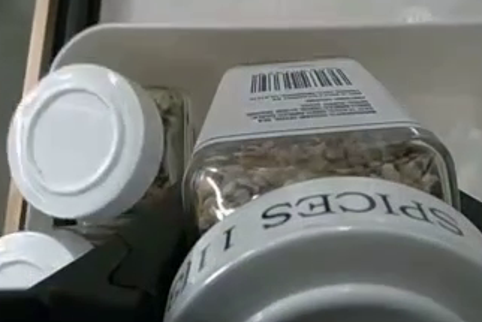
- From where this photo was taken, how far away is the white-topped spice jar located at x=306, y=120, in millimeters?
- roughly 84mm
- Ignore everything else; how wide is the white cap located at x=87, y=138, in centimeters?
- roughly 4.0cm
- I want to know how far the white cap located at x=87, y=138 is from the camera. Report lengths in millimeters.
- roughly 118mm
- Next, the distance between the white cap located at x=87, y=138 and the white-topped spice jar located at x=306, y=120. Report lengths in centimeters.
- roughly 6.1cm
